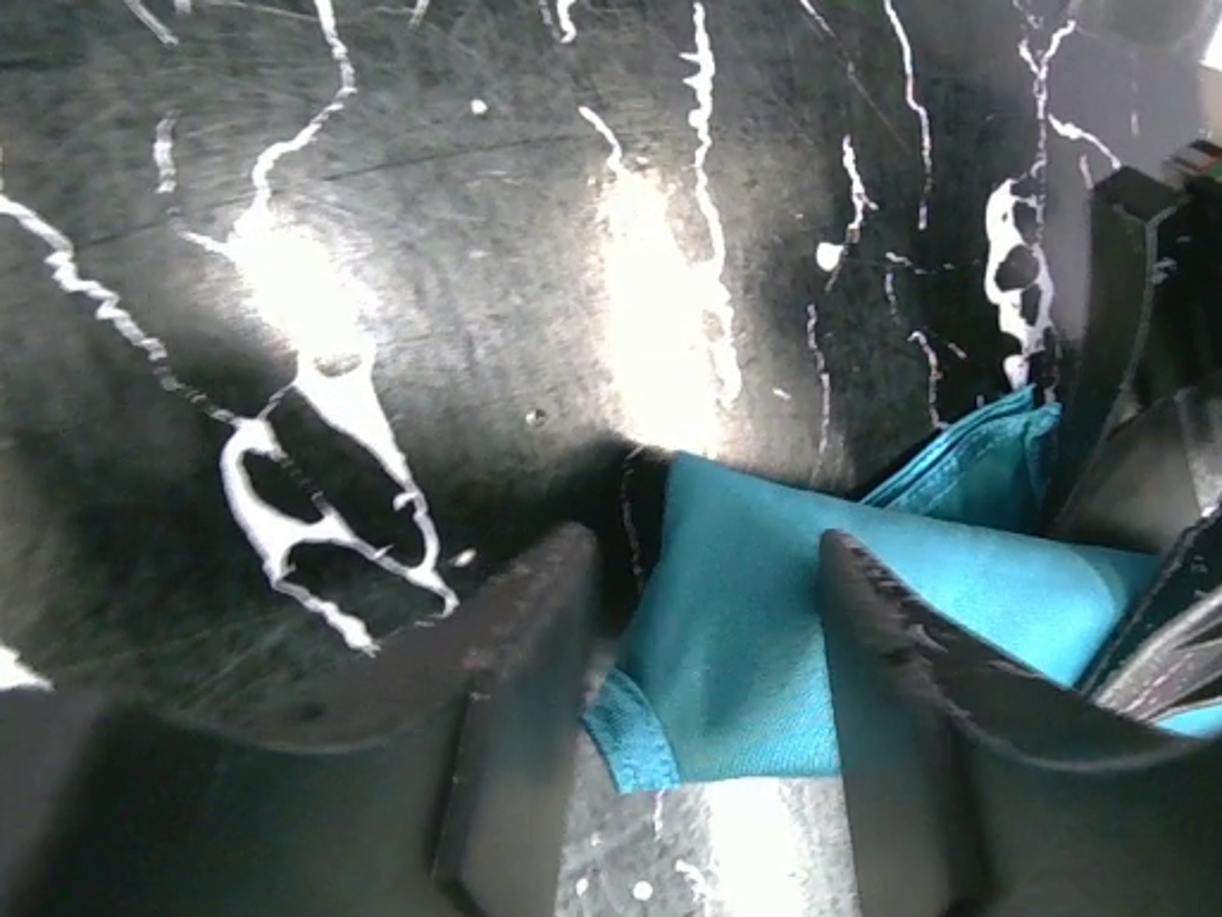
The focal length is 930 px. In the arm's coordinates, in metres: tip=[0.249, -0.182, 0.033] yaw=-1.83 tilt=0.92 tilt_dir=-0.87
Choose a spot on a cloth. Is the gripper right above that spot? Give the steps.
Cloth: pixel (715, 691)
Where the gripper would land: (673, 538)
Error right in the image ≈ -0.002 m
Error up in the image ≈ -0.021 m
Image right, in the arm's axes = (cos(yaw), sin(yaw)) = (cos(-1.83), sin(-1.83)) = (-0.256, -0.967)
Image up, in the arm's axes = (-sin(yaw), cos(yaw)) = (0.967, -0.256)
Move = error right × image right + error up × image up = -0.002 × (-0.256, -0.967) + (-0.021) × (0.967, -0.256) = (-0.020, 0.007) m
Target = tip + move = (0.249, -0.182) + (-0.020, 0.007) = (0.229, -0.175) m
Distance to move = √((-0.020)² + 0.007²) = 0.021 m
Lined up (within 0.02 m)? 0.021 ≥ 0.02, so no
